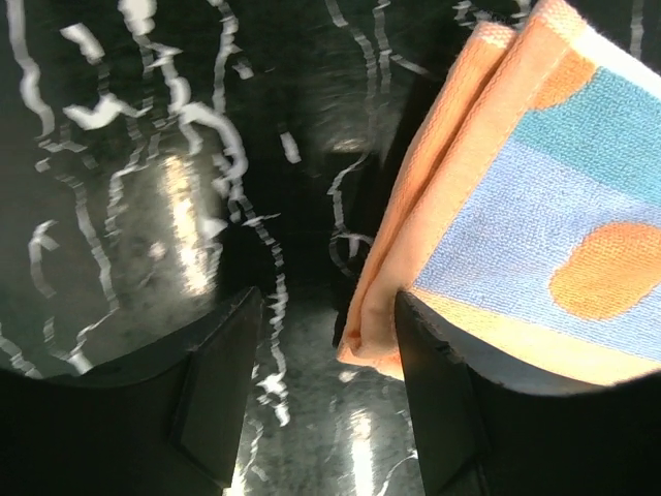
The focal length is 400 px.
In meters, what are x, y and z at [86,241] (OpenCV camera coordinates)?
(-0.086, -0.004, 0.140)

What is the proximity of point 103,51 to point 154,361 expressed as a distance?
99mm

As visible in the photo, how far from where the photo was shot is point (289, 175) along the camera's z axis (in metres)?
0.141

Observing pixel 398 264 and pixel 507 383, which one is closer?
pixel 507 383

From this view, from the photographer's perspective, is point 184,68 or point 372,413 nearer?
point 184,68

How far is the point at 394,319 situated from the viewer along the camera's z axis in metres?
0.147

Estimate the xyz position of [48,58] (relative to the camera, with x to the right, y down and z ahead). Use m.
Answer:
(-0.087, -0.059, 0.121)

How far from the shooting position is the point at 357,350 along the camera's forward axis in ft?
0.499

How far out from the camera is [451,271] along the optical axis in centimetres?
14.7

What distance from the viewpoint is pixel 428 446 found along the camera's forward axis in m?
0.101

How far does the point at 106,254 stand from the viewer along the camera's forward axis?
142 millimetres

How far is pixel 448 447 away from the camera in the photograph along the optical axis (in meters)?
0.083

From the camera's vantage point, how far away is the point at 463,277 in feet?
0.486

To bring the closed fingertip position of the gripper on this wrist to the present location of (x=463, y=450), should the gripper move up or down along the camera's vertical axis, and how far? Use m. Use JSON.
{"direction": "down", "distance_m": 0.018}

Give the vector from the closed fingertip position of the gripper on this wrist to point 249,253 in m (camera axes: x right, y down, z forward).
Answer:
(-0.028, -0.019, -0.001)

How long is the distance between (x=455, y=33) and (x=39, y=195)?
149 mm

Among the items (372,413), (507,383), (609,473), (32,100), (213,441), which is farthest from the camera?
(372,413)

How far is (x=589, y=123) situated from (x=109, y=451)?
0.156 meters

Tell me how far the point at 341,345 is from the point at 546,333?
0.271 feet

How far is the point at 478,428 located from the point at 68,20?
0.499ft

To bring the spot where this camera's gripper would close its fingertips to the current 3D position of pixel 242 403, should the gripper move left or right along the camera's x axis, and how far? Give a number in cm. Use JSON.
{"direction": "left", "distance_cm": 2.6}

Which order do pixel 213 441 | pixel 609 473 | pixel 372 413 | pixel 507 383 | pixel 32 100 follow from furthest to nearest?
pixel 372 413
pixel 32 100
pixel 213 441
pixel 507 383
pixel 609 473

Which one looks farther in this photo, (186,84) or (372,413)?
(372,413)

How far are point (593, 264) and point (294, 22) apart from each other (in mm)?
137

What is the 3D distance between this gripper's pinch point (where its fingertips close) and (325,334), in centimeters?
1.9

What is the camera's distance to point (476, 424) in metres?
0.068

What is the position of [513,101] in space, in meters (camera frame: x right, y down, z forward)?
(0.057, -0.047, 0.125)
